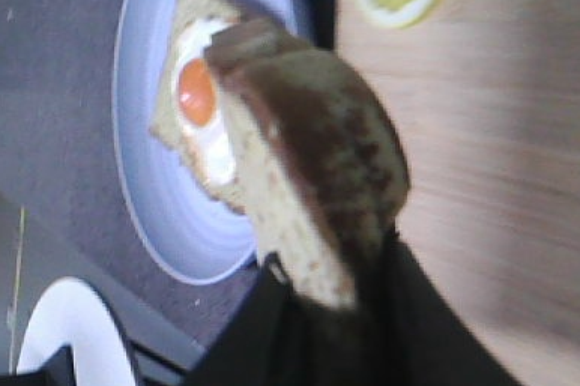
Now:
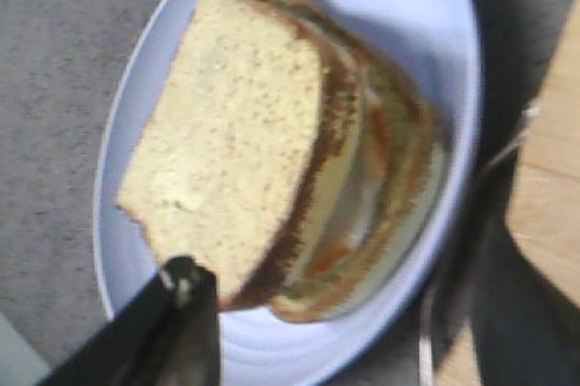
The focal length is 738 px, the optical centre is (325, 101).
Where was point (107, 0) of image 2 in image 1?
[105, 16]
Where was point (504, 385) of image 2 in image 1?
on the gripper
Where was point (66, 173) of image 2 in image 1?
[112, 154]
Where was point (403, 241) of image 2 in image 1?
hidden
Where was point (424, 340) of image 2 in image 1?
hidden
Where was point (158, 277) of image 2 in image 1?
on the gripper
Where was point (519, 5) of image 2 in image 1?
out of view
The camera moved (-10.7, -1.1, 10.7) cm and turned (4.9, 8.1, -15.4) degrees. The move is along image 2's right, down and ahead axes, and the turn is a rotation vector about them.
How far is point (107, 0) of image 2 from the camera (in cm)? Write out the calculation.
Same point in image 1: (105, 16)
Lens distortion: small
Without the rotation = (105, 16) rotated by (-4.9, -8.1, 15.4) degrees = (14, 4)
Parallax in x = 14 - 107 = -93 px
Pixels from centre = 14 - 325 = -311 px
Depth = (focal length × move right - pixels from centre × move ahead) / parallax = (738 × (-10.7) - (-311) × 10.7) / (-93) = (-7896.6 - (-3327.7)) / (-93) = -4568.9 / (-93) = 49.1 cm
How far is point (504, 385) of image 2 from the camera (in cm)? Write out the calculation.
Same point in image 1: it moves with the camera, so can't triangulate
Depth by eye ≈ 9.3 cm
